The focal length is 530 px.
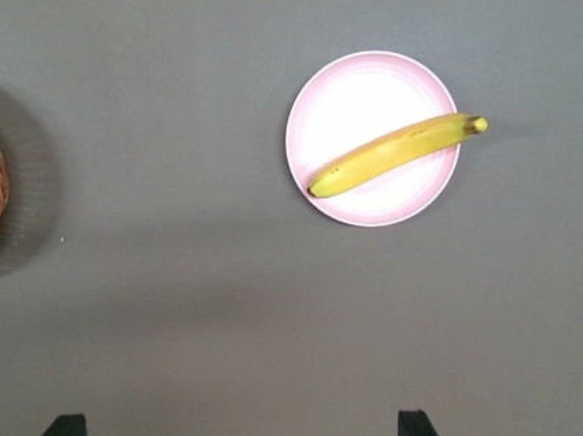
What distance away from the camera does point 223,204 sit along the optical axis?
0.64m

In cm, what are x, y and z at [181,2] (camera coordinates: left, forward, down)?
(12.6, 60.0, -24.6)

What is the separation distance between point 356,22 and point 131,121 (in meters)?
0.29

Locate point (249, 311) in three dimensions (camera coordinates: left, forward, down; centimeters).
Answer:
(5.3, 66.0, 11.8)

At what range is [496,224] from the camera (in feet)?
2.08

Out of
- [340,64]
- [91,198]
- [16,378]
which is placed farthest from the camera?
[16,378]

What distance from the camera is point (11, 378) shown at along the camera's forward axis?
2.240ft

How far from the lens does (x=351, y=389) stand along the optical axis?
0.67 m

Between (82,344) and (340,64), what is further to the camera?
(82,344)

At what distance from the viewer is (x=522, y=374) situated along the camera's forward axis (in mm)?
666

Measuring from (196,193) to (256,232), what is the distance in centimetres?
8.7

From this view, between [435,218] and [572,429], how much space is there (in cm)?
33.6

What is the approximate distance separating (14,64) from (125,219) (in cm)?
22.4

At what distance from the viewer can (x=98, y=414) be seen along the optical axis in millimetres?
689

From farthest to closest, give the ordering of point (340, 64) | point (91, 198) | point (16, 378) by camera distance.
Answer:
1. point (16, 378)
2. point (91, 198)
3. point (340, 64)

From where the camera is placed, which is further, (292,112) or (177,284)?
(177,284)

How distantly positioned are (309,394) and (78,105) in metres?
0.46

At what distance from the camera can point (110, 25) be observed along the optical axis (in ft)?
1.99

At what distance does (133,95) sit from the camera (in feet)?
2.03

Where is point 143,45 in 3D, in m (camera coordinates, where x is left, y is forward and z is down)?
(0.172, 0.609, -0.200)

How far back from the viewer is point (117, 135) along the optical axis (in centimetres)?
62.7

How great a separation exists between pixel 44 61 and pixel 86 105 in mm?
70

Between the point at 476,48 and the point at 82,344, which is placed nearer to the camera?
the point at 476,48
